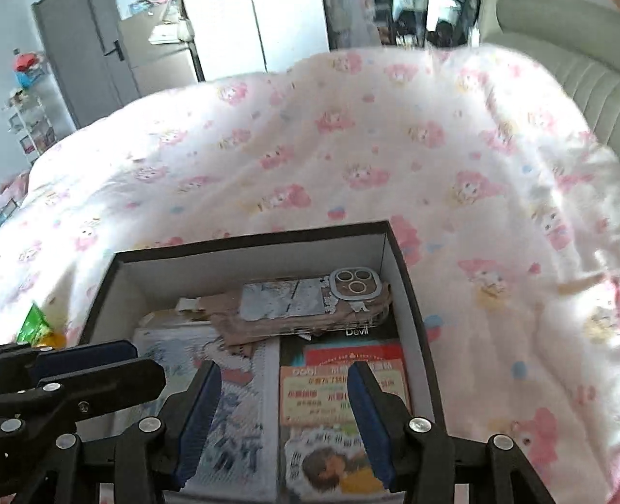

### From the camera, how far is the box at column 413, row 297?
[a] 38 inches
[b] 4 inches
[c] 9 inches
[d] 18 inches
c

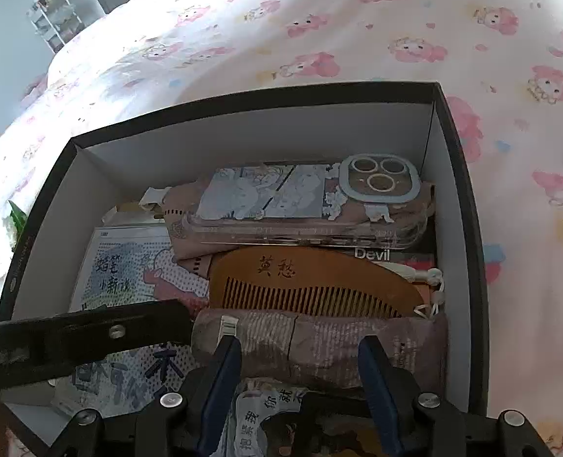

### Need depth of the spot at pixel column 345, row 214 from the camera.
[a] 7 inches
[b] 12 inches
a

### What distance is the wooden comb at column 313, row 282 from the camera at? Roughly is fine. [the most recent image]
6 inches

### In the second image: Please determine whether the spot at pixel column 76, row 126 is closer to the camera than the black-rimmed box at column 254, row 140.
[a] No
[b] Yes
a

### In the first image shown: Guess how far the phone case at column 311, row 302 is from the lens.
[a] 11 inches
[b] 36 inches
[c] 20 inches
a

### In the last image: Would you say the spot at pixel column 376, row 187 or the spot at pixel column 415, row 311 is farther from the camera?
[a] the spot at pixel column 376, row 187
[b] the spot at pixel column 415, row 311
a

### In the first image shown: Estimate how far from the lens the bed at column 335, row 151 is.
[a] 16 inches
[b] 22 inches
b

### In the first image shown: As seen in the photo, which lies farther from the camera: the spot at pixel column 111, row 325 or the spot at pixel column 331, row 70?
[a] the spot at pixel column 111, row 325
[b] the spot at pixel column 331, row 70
b

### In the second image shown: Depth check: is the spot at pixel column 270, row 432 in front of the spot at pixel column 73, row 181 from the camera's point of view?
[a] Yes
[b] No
a

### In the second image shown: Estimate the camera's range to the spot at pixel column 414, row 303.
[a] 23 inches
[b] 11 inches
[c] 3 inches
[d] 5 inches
d

